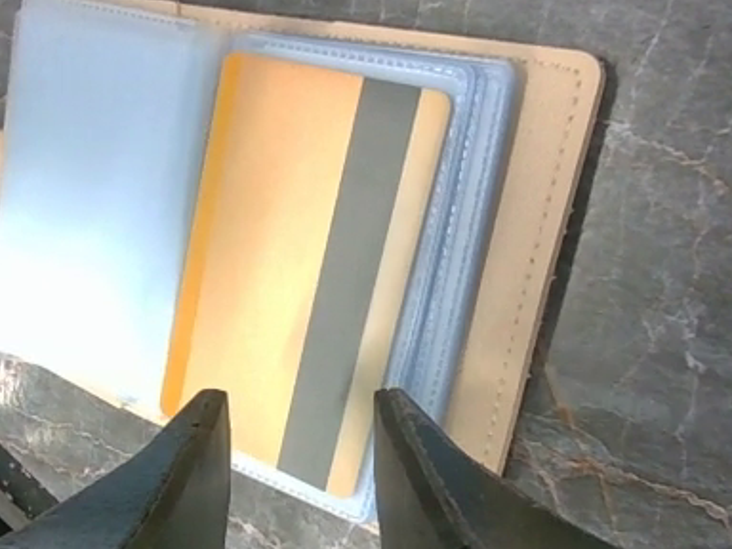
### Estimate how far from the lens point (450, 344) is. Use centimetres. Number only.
16.1

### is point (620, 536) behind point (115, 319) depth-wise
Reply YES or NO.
NO

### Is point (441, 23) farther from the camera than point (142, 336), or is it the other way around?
point (142, 336)

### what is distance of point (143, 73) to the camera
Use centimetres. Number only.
19.4

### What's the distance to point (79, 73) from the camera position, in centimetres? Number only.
20.1

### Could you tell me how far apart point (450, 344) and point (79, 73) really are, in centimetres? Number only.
11.5

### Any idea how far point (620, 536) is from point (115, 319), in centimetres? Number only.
12.6

